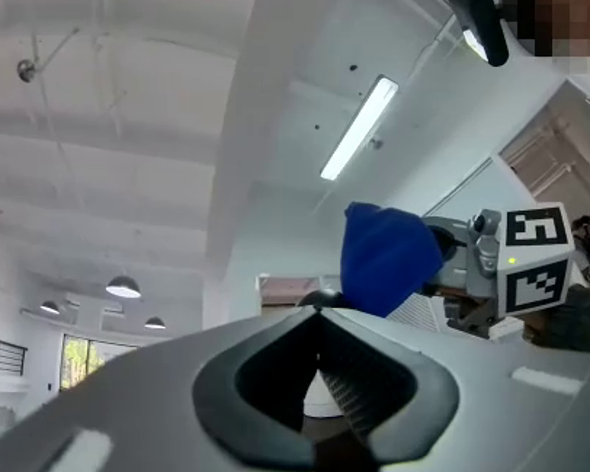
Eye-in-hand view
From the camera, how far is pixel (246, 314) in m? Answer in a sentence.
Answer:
The depth of pixel (246, 314) is 2.68m.
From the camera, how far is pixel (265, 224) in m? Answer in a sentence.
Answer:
The depth of pixel (265, 224) is 3.36m.
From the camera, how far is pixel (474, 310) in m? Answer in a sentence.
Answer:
The depth of pixel (474, 310) is 0.18m.
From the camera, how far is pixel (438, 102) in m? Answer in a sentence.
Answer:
The depth of pixel (438, 102) is 1.95m.
